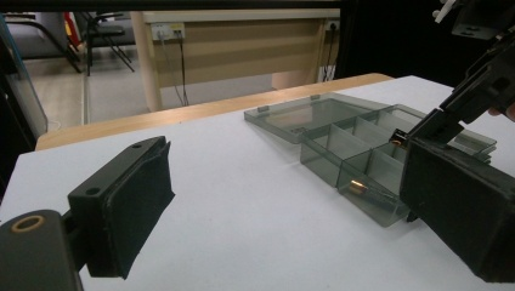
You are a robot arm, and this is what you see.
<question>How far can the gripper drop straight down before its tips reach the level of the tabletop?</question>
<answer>The drop is 134 mm.</answer>
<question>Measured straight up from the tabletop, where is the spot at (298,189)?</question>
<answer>It's 0 mm up.</answer>
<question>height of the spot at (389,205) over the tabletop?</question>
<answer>It's 29 mm up.</answer>
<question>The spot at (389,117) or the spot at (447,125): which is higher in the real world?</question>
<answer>It's the spot at (447,125).</answer>
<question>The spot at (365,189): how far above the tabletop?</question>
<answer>Its height is 27 mm.</answer>
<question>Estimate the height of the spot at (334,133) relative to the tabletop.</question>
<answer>It's 35 mm up.</answer>
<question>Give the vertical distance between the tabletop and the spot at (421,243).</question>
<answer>It's 0 mm up.</answer>
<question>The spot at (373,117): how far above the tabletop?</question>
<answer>Its height is 37 mm.</answer>
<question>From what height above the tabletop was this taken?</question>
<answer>It's 194 mm up.</answer>
